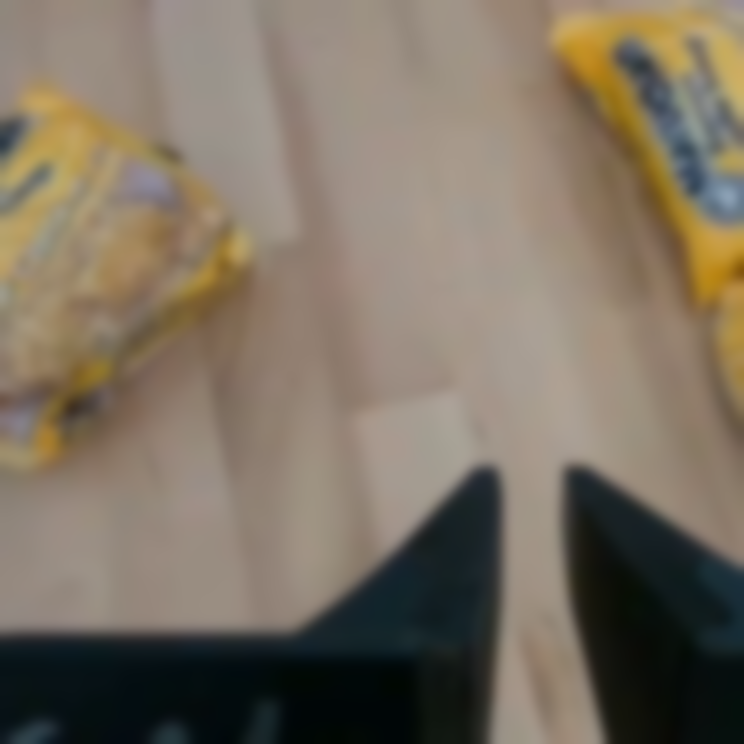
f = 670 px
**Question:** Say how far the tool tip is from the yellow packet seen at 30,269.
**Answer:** 8.3 inches

